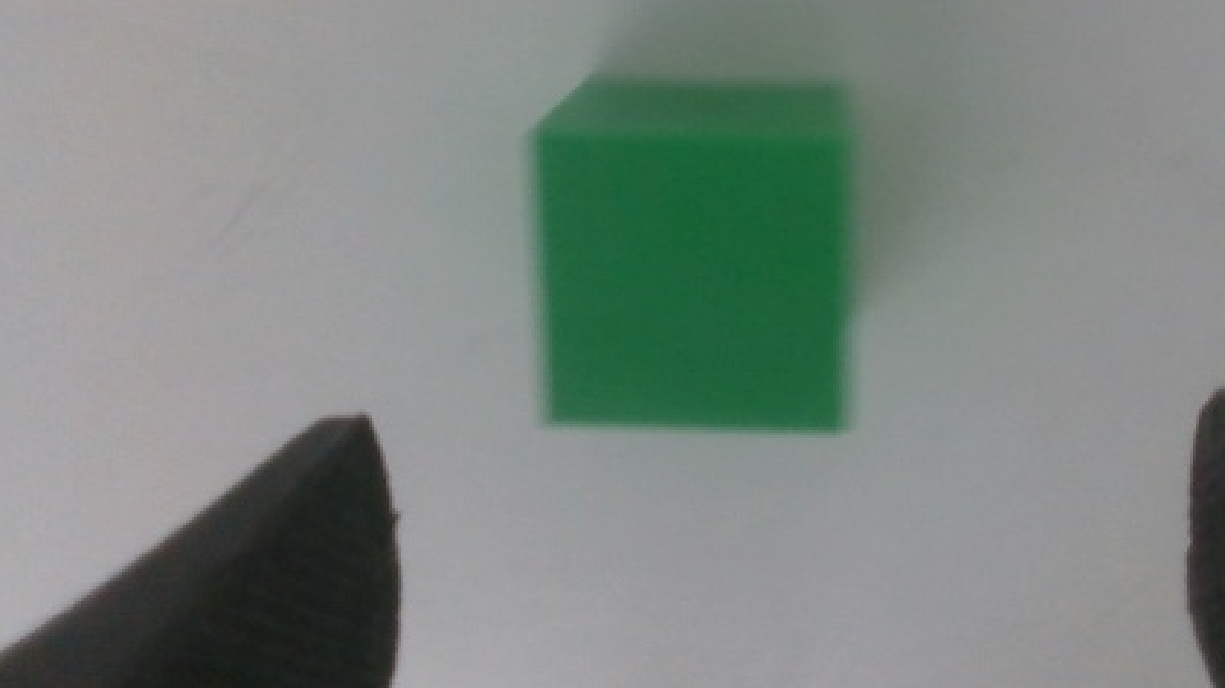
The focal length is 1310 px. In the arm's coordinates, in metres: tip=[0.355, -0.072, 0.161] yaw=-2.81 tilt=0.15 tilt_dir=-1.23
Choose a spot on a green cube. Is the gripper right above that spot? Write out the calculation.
Green cube: at (698, 256)
Going straight down, the gripper lands at: (788, 258)
Error right in the image ≈ -0.014 m
Error up in the image ≈ 0.000 m
Image right, in the arm's axes = (cos(yaw), sin(yaw)) = (cos(-2.81), sin(-2.81)) = (-0.946, -0.326)
Image up, in the arm's axes = (-sin(yaw), cos(yaw)) = (0.326, -0.946)
Move = error right × image right + error up × image up = -0.014 × (-0.946, -0.326) + 0.000 × (0.326, -0.946) = (0.013, 0.005) m
New position = tip + move = (0.355, -0.072) + (0.013, 0.005) = (0.368, -0.067) m
Distance to move = √(0.013² + 0.005²) = 0.014 m
Lined up (within 0.02 m)? 0.014 < 0.02, so yes
